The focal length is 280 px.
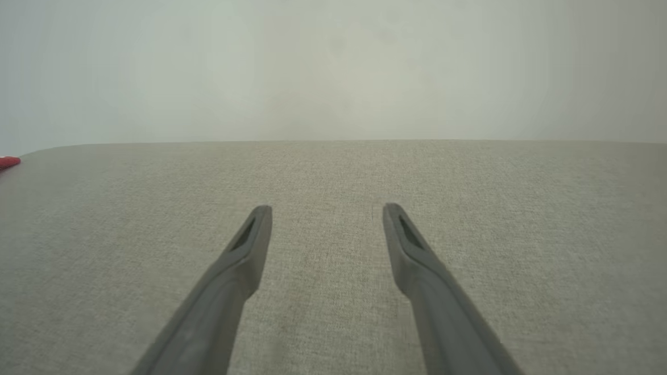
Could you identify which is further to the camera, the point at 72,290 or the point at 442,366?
the point at 72,290

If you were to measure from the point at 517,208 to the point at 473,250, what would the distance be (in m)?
0.062

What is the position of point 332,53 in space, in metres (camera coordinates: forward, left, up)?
(0.470, 0.000, 0.218)

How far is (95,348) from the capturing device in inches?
5.23

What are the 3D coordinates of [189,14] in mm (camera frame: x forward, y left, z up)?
(482, 241, 290)

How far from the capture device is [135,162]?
32.0 centimetres

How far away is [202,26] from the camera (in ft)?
1.603

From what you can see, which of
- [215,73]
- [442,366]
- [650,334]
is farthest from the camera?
[215,73]

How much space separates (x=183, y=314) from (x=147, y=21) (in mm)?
615

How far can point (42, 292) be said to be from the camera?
0.541 feet

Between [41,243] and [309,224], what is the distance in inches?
8.21

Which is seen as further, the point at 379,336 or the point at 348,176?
the point at 348,176

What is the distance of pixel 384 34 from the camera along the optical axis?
0.442 metres

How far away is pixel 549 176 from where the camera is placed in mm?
236

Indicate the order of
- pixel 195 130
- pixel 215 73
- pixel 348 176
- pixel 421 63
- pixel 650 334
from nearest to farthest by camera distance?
1. pixel 650 334
2. pixel 348 176
3. pixel 421 63
4. pixel 215 73
5. pixel 195 130

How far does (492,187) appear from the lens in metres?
0.226

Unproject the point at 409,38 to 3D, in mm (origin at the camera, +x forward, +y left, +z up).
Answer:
(438, -118, 228)

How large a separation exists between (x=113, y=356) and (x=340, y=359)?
11.2cm

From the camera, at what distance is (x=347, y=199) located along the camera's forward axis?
22.3cm

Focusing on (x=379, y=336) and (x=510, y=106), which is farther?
(x=510, y=106)

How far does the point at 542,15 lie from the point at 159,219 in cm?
53.4

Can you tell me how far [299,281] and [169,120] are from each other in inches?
22.55

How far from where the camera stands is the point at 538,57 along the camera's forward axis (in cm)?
41.4
